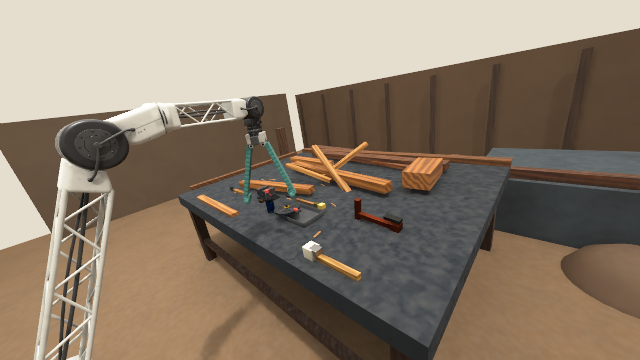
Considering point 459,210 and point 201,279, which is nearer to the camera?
point 459,210

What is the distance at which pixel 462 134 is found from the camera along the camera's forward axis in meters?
3.61

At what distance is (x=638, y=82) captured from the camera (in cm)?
236.7

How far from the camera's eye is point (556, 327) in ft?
4.48

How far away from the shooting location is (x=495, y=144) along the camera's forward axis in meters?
3.36

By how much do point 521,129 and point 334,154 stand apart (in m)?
2.66

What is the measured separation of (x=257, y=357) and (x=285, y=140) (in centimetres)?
343.3

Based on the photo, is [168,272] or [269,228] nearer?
[269,228]

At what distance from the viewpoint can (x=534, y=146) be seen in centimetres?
308.0

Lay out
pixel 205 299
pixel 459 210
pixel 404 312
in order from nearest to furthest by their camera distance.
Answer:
pixel 404 312
pixel 459 210
pixel 205 299

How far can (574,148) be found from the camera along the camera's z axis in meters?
2.83

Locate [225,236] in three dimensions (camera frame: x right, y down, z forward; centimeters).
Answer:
(-122.7, 73.4, 295.1)

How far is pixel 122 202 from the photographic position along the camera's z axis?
4114mm

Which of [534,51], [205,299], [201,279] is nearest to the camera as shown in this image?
[205,299]

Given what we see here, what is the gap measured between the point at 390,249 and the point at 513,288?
131.5 centimetres

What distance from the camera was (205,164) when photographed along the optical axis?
5054 millimetres

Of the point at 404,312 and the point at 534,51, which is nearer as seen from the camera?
the point at 404,312

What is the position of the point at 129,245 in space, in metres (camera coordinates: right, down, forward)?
(-2.591, 0.891, 3.092)

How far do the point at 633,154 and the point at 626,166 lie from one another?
0.44 metres

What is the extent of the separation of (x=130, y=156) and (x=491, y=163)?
5.33 metres

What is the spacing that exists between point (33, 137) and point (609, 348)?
6.28 metres

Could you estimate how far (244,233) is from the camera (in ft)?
4.57

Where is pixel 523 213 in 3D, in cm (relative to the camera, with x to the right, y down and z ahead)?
(187.4, 30.8, 209.3)
